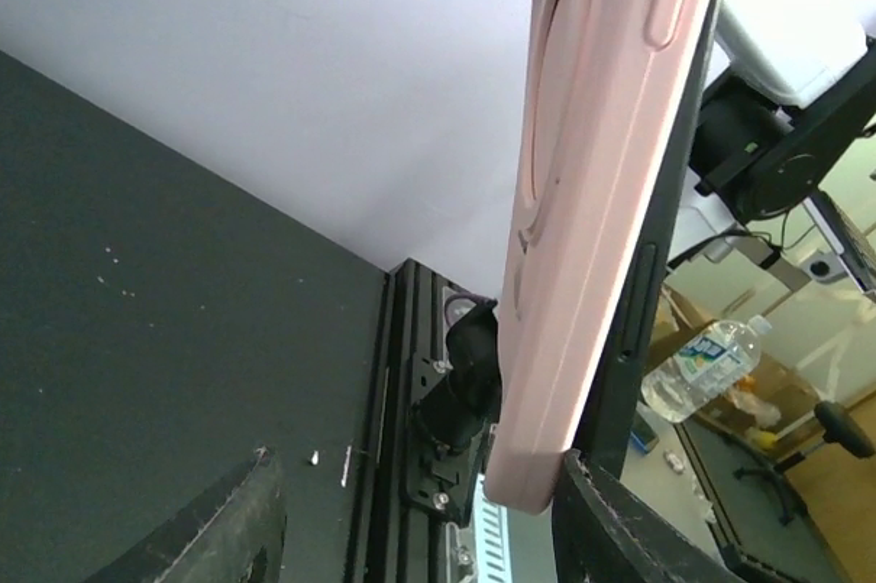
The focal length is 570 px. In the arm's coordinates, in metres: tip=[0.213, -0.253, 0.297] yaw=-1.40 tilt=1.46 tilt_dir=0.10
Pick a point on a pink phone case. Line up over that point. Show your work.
Pink phone case: at (617, 6)
Spot straight below the gripper: below the image
Error right in the image ≈ -0.015 m
Error up in the image ≈ 0.026 m
Image right, in the arm's axes = (cos(yaw), sin(yaw)) = (cos(-1.40), sin(-1.40)) = (0.170, -0.985)
Image up, in the arm's axes = (-sin(yaw), cos(yaw)) = (0.985, 0.170)
Move = error right * image right + error up * image up = -0.015 * (0.170, -0.985) + 0.026 * (0.985, 0.170) = (0.023, 0.019) m
Goal = tip + move = (0.213, -0.253) + (0.023, 0.019) = (0.236, -0.234) m
Length of the move = sqrt(0.023^2 + 0.019^2) = 0.030 m
Lined up before the move (within 0.02 m)? 0.030 >= 0.02, so no
